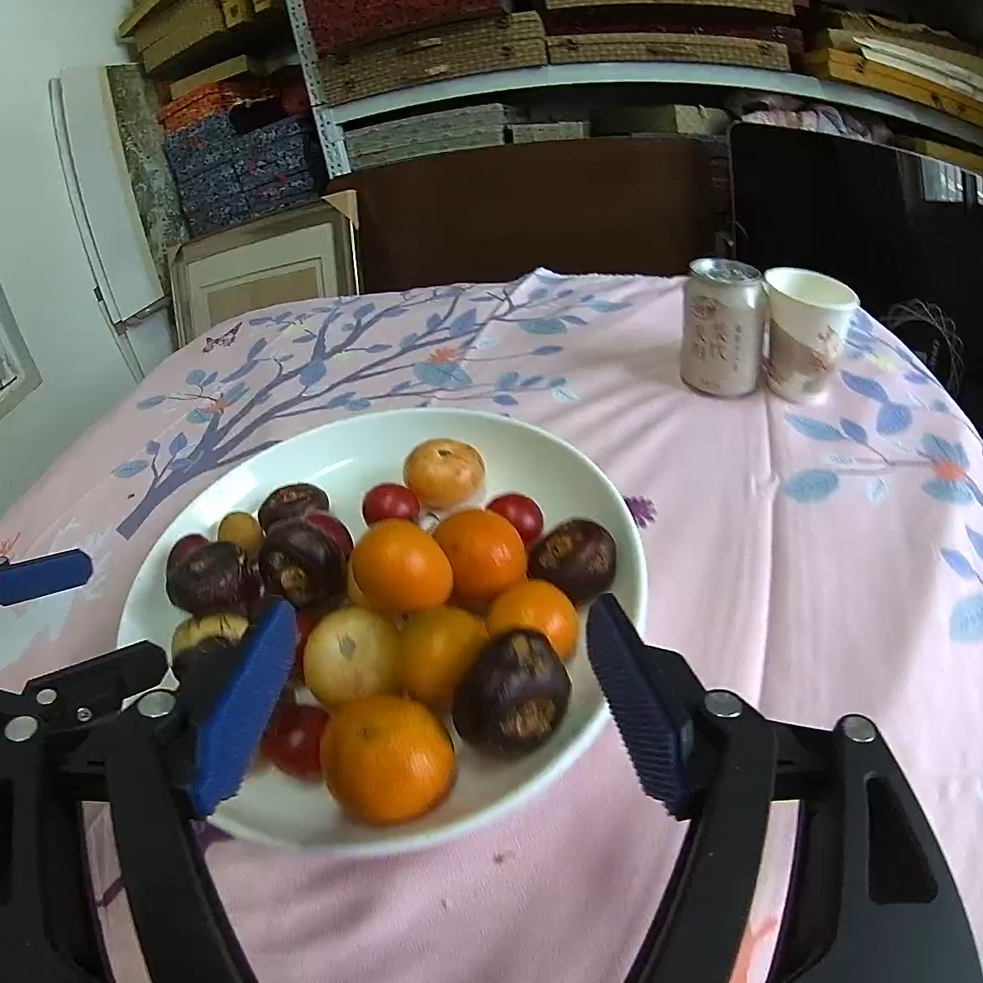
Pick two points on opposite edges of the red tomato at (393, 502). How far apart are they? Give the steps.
True span ≈ 3.0 cm
Edge pixels: (362, 505), (418, 500)
Apparent span = √((418 - 362)² + (505 - 500)²) = 56 px
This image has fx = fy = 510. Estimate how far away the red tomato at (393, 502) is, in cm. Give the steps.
Distance from the camera = focal length × true span / apparent span = 510 × 3.0 / 56 = 27.3 cm
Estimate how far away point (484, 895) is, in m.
0.133
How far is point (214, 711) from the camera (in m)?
0.073
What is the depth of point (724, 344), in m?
0.306
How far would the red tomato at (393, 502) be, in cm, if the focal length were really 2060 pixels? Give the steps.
Distance from the camera = focal length × true span / apparent span = 2060 × 3.0 / 56 = 110.4 cm
